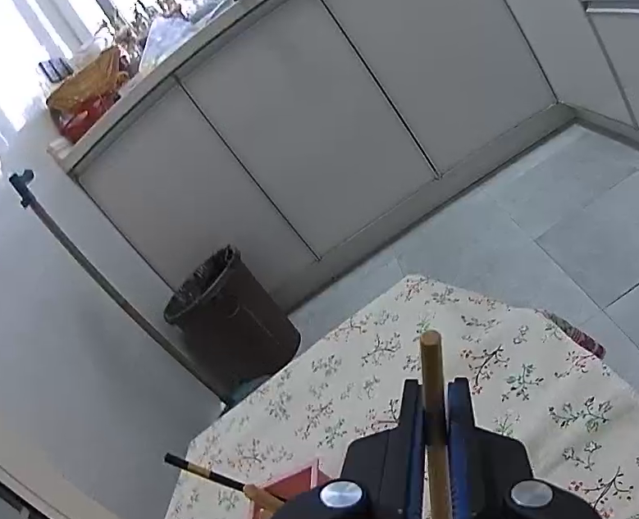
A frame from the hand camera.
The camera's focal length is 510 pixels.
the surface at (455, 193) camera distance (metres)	1.4
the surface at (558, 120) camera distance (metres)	1.3
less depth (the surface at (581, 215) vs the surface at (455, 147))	surface at (581, 215)
